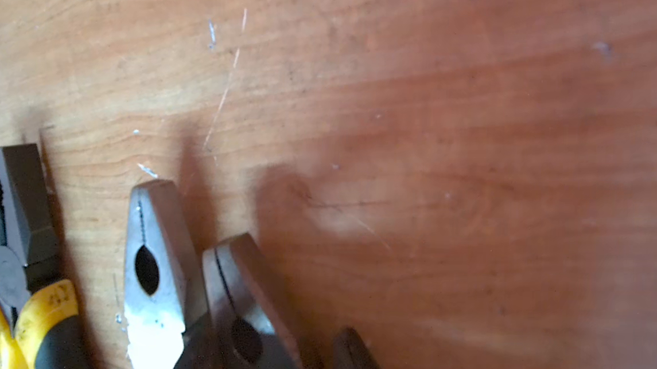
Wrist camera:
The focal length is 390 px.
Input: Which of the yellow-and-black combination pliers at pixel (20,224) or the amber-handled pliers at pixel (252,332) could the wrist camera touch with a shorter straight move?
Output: The amber-handled pliers
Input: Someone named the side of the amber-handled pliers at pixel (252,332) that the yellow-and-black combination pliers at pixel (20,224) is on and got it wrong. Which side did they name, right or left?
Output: Right
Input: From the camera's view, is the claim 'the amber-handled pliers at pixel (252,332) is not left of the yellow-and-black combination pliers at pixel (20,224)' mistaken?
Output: No
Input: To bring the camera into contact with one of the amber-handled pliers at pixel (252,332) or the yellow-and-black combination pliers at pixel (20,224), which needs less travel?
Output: The amber-handled pliers
